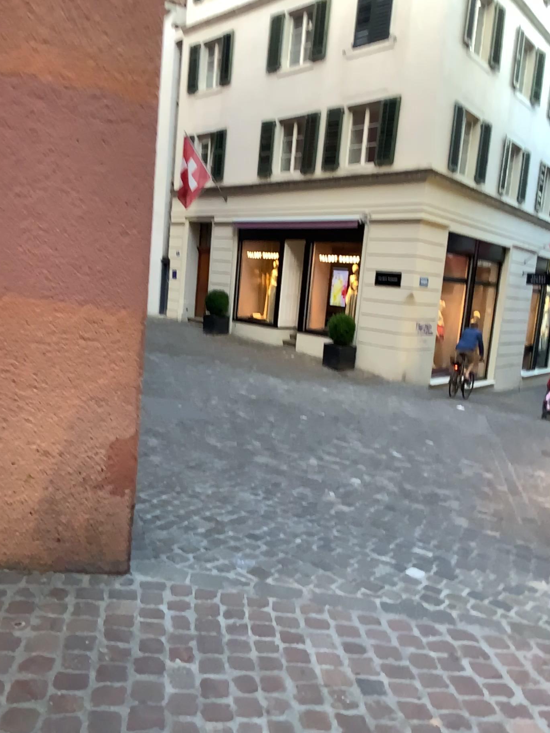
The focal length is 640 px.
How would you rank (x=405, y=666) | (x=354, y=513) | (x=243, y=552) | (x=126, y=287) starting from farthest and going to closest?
(x=354, y=513)
(x=243, y=552)
(x=126, y=287)
(x=405, y=666)

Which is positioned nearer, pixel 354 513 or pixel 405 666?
pixel 405 666

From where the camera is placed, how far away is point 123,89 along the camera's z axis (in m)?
2.32

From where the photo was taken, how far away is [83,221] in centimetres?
236

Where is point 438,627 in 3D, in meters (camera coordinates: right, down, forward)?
(0.63, 1.00, 2.48)

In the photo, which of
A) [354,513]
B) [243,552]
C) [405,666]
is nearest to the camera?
[405,666]

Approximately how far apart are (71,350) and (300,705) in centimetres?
145

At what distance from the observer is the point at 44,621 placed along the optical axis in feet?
7.04

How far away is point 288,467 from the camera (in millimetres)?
4765

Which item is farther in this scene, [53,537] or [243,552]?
[243,552]

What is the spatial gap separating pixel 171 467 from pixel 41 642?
230 centimetres

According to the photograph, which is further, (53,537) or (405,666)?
(53,537)

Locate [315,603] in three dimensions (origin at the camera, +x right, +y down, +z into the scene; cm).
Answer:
(16, 93, 254)

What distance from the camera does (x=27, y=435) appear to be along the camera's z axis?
2420 mm

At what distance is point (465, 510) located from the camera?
4.23 meters

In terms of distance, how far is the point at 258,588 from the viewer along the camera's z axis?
2599mm

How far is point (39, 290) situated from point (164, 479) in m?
1.94

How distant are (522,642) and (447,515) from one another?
1.57 meters

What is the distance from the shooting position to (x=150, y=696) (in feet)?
6.15

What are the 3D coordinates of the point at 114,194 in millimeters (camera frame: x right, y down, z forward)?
(-597, -638, 2364)

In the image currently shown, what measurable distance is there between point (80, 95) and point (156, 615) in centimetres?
188

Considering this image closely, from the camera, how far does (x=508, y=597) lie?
2831mm

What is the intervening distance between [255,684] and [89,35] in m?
2.26
